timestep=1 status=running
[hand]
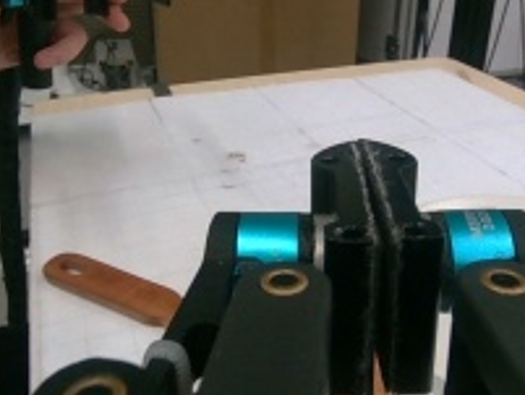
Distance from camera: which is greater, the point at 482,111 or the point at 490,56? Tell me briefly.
It's the point at 490,56.
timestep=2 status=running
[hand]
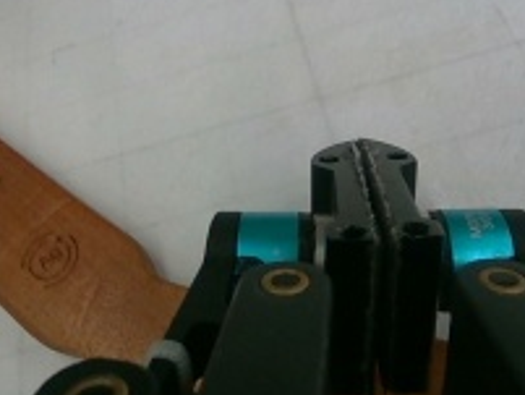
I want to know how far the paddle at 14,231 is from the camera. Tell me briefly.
Maybe 11.8 cm.
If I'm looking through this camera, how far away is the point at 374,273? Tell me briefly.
About 7.1 cm.
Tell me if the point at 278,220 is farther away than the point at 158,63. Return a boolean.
false
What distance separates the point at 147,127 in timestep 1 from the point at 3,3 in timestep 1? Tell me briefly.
Approximately 24.6 cm.
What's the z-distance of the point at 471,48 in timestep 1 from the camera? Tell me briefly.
That's 155.1 cm.
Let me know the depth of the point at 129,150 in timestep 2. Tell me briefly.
13.4 cm.
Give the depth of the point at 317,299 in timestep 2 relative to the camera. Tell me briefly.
About 6.1 cm from the camera.
